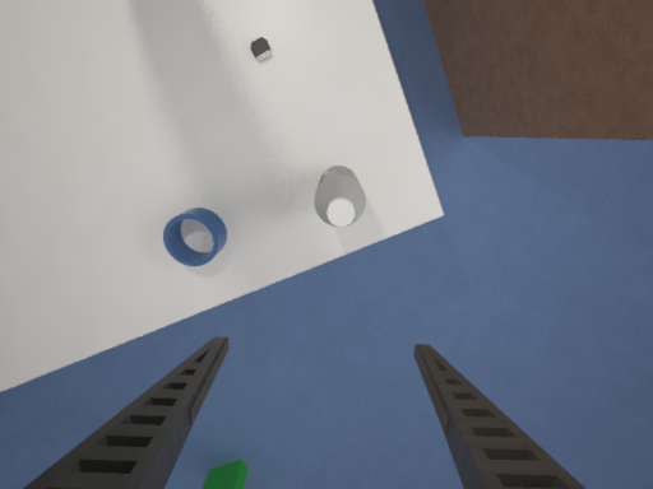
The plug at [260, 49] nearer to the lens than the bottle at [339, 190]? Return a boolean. False
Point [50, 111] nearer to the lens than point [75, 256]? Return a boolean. True
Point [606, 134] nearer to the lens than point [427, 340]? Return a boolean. True
